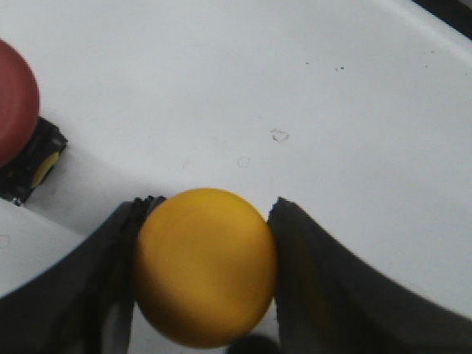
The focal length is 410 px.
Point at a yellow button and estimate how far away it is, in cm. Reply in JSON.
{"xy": [206, 263], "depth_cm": 10.1}
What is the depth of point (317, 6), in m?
0.22
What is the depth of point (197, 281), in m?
0.10
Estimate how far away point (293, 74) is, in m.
0.21
